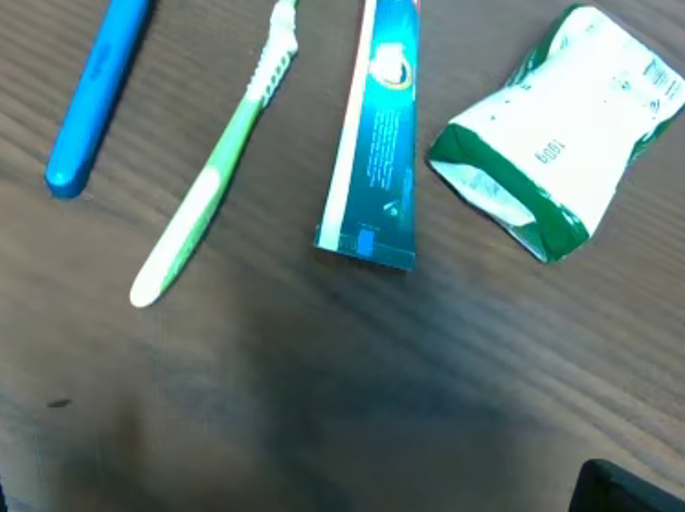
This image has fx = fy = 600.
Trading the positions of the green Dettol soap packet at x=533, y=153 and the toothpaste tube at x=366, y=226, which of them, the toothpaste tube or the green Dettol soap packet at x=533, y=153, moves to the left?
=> the green Dettol soap packet
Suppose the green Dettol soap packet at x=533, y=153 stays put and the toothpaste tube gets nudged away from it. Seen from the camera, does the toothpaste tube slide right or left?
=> left
